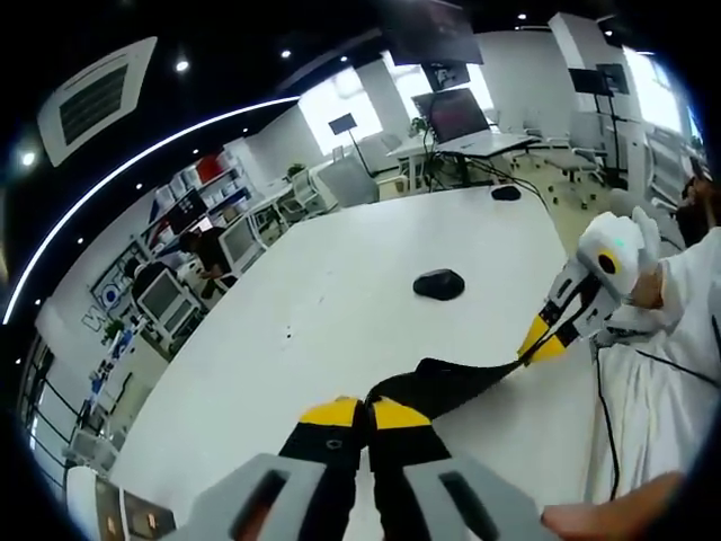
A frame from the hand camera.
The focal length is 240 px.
Estimate the black mouse at pixel column 438, row 284's real width, not how big it looks in the image. Reply in plain English.

Edge to edge, the black mouse at pixel column 438, row 284 spans 5.7 centimetres.

Checking: how far is the white table at pixel column 327, row 326 from my camera right now? Reply in plain English.

From where the picture was taken, the white table at pixel column 327, row 326 is about 50.4 centimetres away.

Is the screen at pixel column 456, row 113 nearer to the camera than the black mouse at pixel column 438, row 284, or the other way round? Reply in plain English.

Looking at the black mouse at pixel column 438, row 284 and the screen at pixel column 456, row 113, the camera sits closer to the black mouse.

